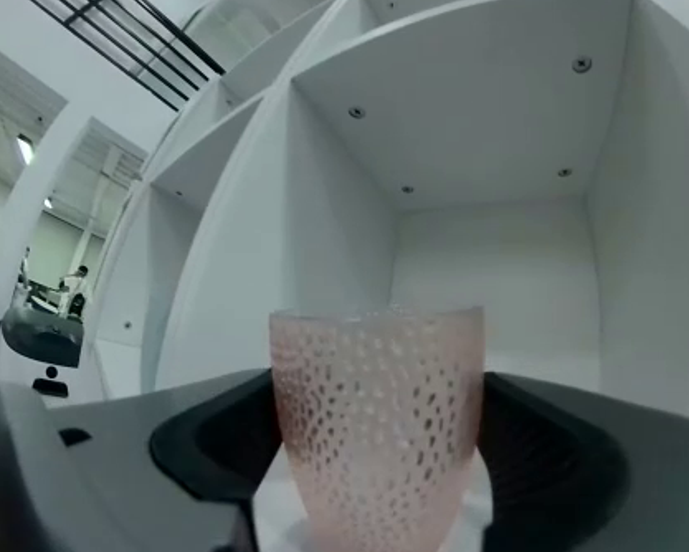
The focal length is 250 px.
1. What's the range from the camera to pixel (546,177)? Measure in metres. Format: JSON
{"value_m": 0.201}
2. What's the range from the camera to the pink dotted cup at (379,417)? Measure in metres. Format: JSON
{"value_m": 0.057}
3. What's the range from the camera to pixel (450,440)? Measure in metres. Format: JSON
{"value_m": 0.060}
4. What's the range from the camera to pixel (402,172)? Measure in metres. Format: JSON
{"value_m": 0.260}
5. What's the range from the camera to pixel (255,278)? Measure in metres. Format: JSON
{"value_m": 0.164}
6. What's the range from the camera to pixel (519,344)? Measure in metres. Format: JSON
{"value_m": 0.229}
